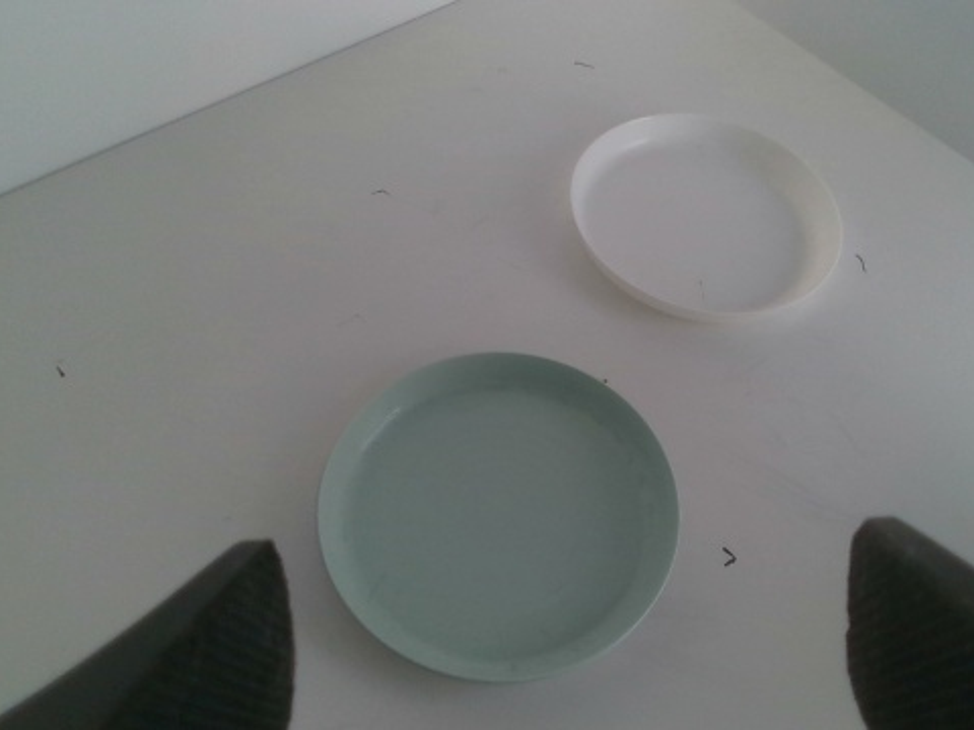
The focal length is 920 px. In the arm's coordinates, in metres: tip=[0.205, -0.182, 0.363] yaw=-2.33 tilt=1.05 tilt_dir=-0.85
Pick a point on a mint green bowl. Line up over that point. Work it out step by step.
Mint green bowl: pixel (498, 489)
Where the gripper would land: below the picture
Error right in the picture ~ 0.021 m
Error up in the picture ~ 0.224 m
Picture right, in the arm's axes = (cos(yaw), sin(yaw)) = (cos(-2.33), sin(-2.33)) = (-0.688, -0.725)
Picture up, in the arm's axes = (-sin(yaw), cos(yaw)) = (0.725, -0.688)
Move = error right * picture right + error up * picture up = 0.021 * (-0.688, -0.725) + 0.224 * (0.725, -0.688) = (0.148, -0.169) m
Goal = tip + move = (0.205, -0.182) + (0.148, -0.169) = (0.353, -0.351) m
Length of the move = sqrt(0.148**2 + (-0.169)**2) = 0.225 m
Already lined up (within 0.02 m)? 0.225 >= 0.02, so no
